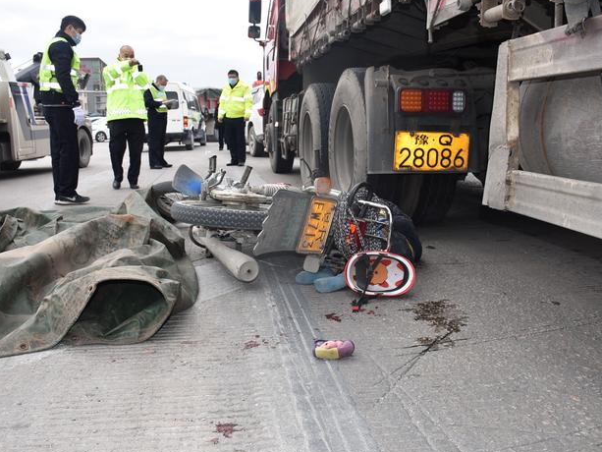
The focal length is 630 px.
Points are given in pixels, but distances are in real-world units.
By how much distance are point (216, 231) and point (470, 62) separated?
9.30 feet

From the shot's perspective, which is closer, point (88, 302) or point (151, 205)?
point (88, 302)

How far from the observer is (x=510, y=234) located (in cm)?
526

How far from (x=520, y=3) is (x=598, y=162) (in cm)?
74

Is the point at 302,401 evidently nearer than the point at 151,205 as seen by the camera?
Yes

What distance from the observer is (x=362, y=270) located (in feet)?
11.7

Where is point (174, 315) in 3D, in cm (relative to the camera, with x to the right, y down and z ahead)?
(-65, 46, 326)

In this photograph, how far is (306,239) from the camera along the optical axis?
371cm

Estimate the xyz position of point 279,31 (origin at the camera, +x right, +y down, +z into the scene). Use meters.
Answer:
(-0.30, -2.66, 8.72)

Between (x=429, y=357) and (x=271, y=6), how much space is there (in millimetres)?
7950

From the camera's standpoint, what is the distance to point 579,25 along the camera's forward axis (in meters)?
1.99

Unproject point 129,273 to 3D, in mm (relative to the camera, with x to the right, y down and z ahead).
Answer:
(-798, 222, 2955)

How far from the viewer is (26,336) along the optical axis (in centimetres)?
279

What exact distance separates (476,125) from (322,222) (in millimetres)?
1472

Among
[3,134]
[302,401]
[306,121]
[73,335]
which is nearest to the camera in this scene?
[302,401]

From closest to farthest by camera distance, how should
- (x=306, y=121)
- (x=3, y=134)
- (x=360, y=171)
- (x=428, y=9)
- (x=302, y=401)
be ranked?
(x=302, y=401)
(x=428, y=9)
(x=360, y=171)
(x=306, y=121)
(x=3, y=134)

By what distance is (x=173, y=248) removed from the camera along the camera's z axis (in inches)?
164

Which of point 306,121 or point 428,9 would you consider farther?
point 306,121

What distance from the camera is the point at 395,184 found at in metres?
4.96

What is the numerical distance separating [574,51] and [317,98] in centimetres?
458

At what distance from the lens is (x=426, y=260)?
4313 millimetres

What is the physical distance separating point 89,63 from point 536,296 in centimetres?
3908

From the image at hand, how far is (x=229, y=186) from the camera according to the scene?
14.5 ft
